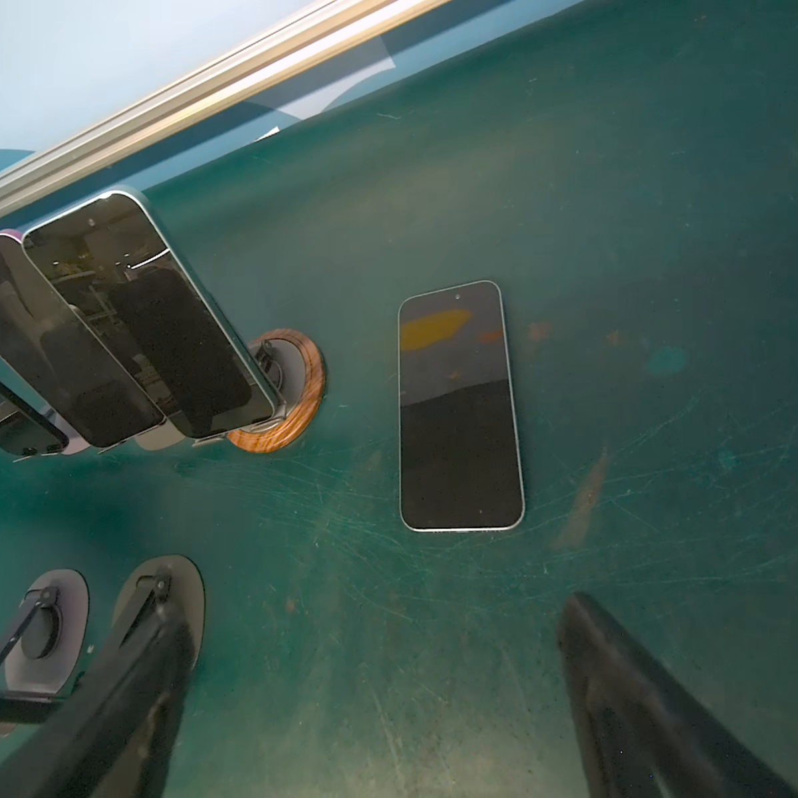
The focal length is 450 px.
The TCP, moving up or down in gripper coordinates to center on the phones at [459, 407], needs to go 5.8 cm down.
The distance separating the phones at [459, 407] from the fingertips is 19.1 cm.
